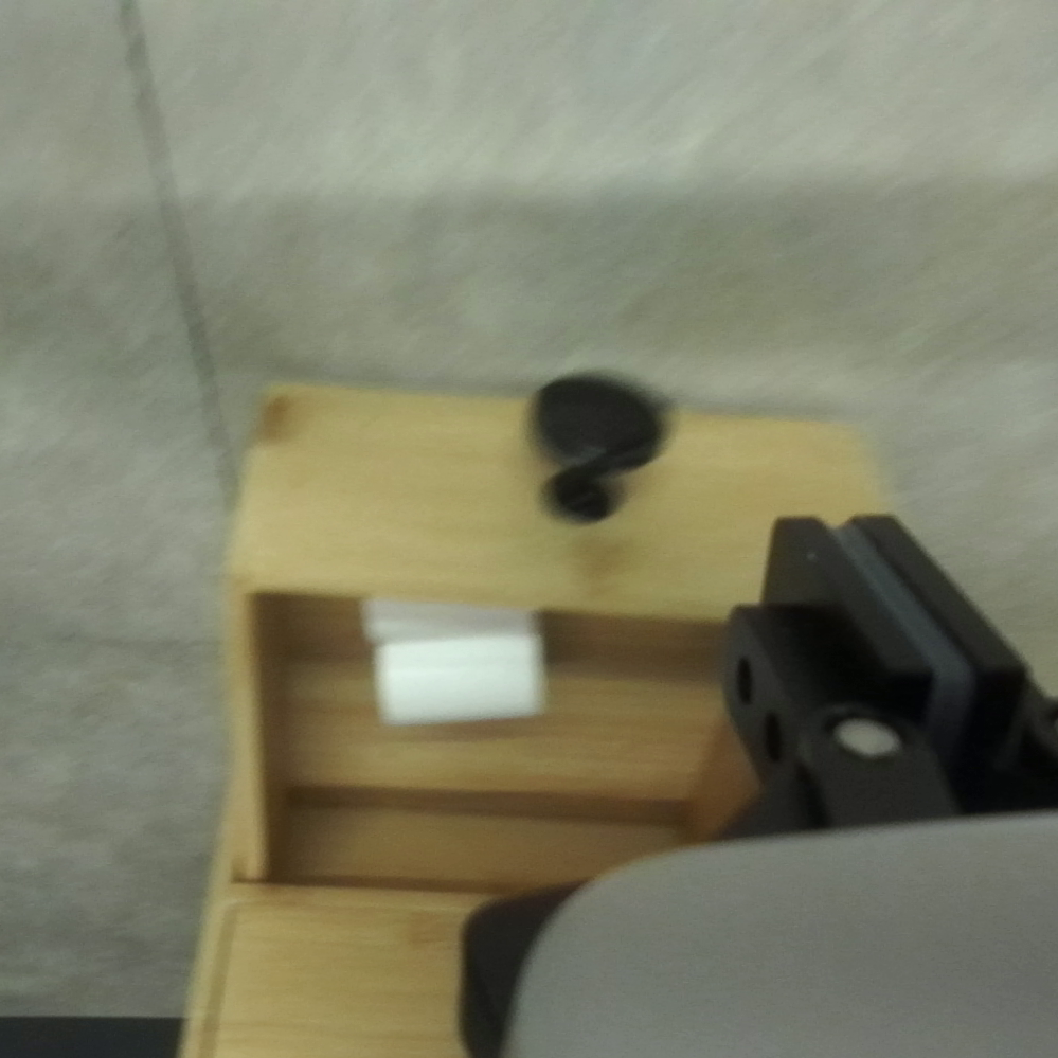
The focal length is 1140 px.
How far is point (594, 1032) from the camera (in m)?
0.071
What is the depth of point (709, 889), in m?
0.078
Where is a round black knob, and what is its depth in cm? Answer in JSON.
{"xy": [597, 426], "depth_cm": 24.8}
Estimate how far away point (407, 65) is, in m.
0.235
